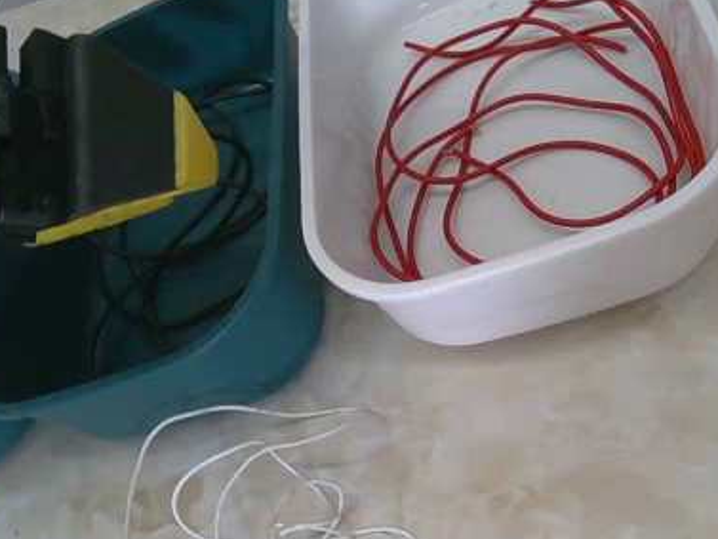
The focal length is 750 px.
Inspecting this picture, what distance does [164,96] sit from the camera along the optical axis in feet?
0.907

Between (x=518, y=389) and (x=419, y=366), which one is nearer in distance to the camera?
(x=518, y=389)

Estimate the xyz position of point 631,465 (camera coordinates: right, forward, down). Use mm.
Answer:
(96, 250, 69)

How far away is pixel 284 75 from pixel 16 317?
172 millimetres

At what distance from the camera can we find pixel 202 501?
32.4 centimetres

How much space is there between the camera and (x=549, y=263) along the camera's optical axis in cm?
23.9

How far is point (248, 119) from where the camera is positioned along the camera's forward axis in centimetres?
45.1

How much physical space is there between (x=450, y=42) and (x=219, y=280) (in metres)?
0.168

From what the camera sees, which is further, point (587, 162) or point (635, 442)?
point (587, 162)

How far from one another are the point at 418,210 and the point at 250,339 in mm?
106

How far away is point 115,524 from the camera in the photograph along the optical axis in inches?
13.31

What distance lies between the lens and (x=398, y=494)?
11.21 inches

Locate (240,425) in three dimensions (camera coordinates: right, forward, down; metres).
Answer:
(-0.053, 0.338, 0.070)

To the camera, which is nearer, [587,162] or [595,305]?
[595,305]

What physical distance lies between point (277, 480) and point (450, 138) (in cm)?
17.8

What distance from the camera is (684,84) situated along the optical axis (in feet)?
0.999

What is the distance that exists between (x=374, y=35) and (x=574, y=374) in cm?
23.2

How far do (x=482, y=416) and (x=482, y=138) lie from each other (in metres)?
0.143

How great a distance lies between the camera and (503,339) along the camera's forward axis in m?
0.302

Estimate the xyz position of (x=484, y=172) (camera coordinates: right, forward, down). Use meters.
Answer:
(0.057, 0.343, -0.044)

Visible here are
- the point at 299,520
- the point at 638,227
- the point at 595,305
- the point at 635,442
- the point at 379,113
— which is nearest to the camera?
the point at 638,227

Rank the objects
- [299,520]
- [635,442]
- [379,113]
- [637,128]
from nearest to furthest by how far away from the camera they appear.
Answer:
1. [635,442]
2. [299,520]
3. [637,128]
4. [379,113]

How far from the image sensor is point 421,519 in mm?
274
